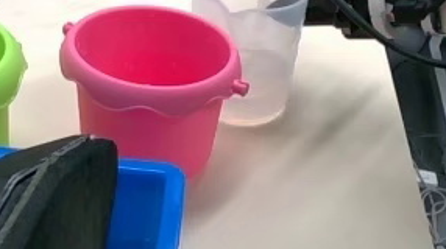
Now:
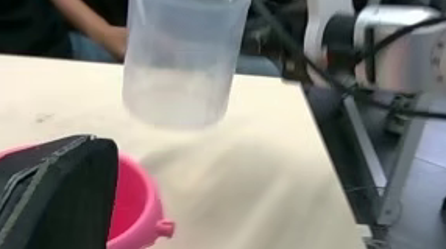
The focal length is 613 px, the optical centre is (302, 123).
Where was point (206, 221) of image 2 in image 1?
[264, 121]
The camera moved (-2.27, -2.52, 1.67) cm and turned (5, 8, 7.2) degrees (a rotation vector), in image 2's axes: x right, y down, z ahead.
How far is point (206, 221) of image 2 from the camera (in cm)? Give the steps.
Same point in image 1: (264, 121)
Lens distortion: small
With the camera's turn undone = (264, 121) rotated by (-5, -8, -7.2) degrees = (180, 185)
Parallax in y = 185 - 221 = -36 px
Pixels from centre = 185 - 123 = 62 px
Depth = (focal length * move down - pixels from centre * move ahead) / parallax = (613 * (-2.52) - 62 * 1.67) / (-36) = (-1544.76 - 103.54) / (-36) = -1648.3 / (-36) = 45.8 cm
